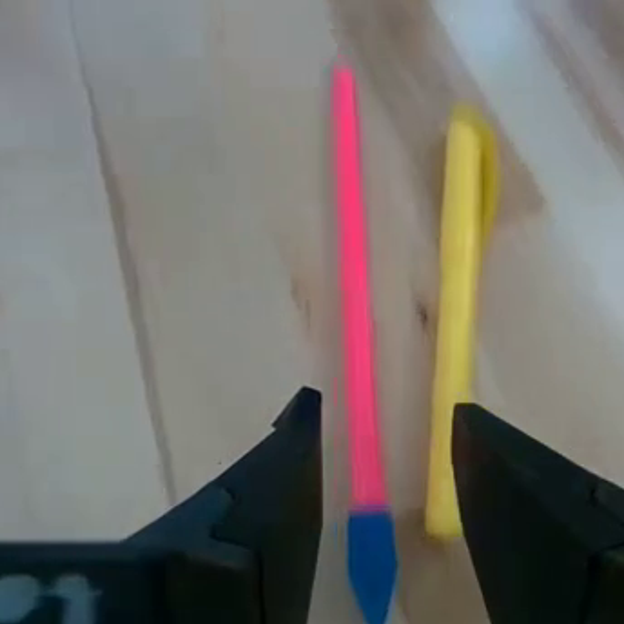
Please report the up or down distance, in the wrist camera image, between the gripper's pointing line and the blue cap @ [369, 563].
Answer: 3.7 centimetres down
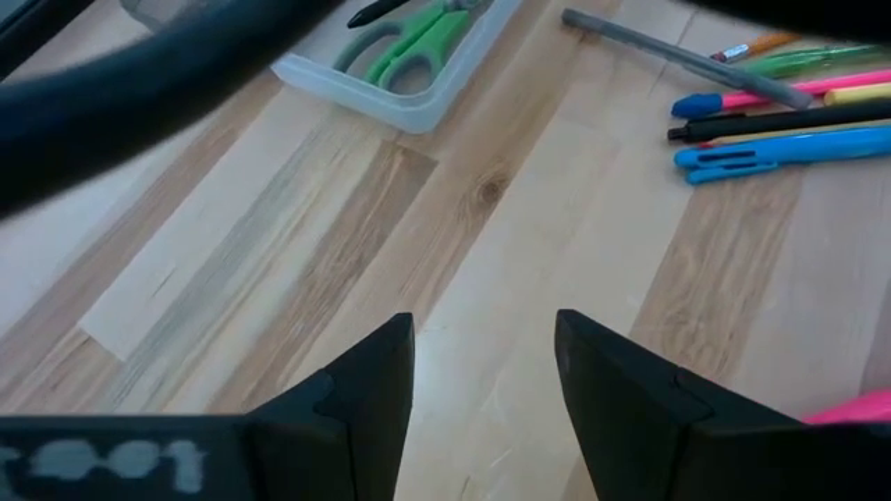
Please report the up or down distance, in the wrist camera image, between the gripper's pointing line and the grey pen @ [682, 57].
Answer: 7.5 centimetres up
